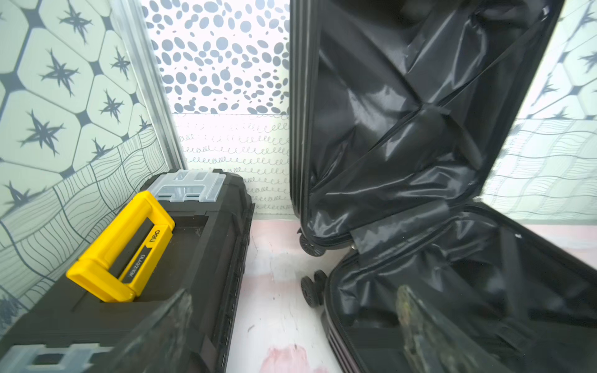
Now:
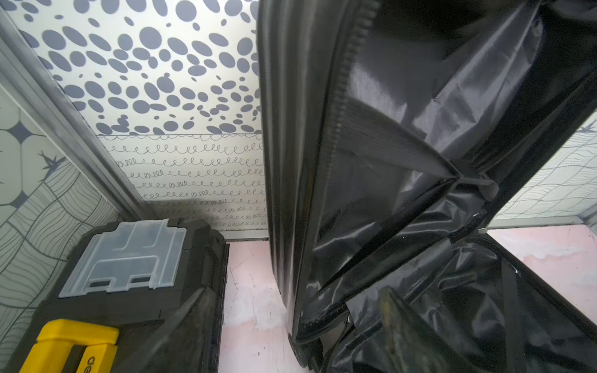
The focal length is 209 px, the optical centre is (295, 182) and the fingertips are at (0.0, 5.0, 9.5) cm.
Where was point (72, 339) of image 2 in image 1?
[151, 206]
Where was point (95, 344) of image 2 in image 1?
[160, 224]
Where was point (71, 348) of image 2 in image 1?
[146, 218]
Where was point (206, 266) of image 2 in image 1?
[239, 199]
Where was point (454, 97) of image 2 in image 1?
[423, 71]
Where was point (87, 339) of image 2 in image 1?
[158, 213]
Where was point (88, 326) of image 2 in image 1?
[160, 204]
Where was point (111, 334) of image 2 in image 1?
[171, 221]
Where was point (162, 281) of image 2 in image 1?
[207, 197]
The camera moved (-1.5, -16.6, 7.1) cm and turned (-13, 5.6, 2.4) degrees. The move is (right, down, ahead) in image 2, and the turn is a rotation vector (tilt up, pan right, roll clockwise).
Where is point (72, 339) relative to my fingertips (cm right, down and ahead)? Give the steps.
Same point in image 1: (151, 206)
Lens distortion: small
With the camera's turn undone = (151, 206) rotated by (13, -5.6, -2.4) degrees = (119, 165)
Shift in y = 165 - 339 = -174 px
Pixels from centre = 165 - 182 = -17 px
Depth = (focal length · move down - pixels from centre · move ahead) / shift = (209 · (-16.6) - (-17) · 7.1) / (-174) = (-3469.4 - (-120.7)) / (-174) = -3348.7 / (-174) = 19.2 cm
Right of the camera ≈ -20.6 cm
Down from the camera ≈ 13.5 cm
From the fingertips = (right, down, depth) - fingertips = (-20.6, 13.5, 19.2) - (0.0, 5.0, 9.5) = (-20.6, 8.5, 9.7) cm
Would the fingertips close on that exact spot? no
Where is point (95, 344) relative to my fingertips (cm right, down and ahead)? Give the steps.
Same point in image 1: (160, 224)
Lens distortion: small
With the camera's turn undone = (160, 224) rotated by (13, -5.6, -2.4) degrees = (134, 184)
Shift in y = 184 - 344 = -160 px
Pixels from centre = 184 - 182 = 2 px
Depth = (focal length · move down - pixels from centre · move ahead) / shift = (209 · (-16.6) - 2 · 7.1) / (-160) = (-3469.4 - 14.2) / (-160) = -3483.6 / (-160) = 21.8 cm
Right of the camera ≈ -21.0 cm
Down from the camera ≈ 15.9 cm
From the fingertips = (right, down, depth) - fingertips = (-21.0, 15.9, 21.8) - (0.0, 5.0, 9.5) = (-21.0, 10.9, 12.3) cm
Would the fingertips close on that exact spot? no
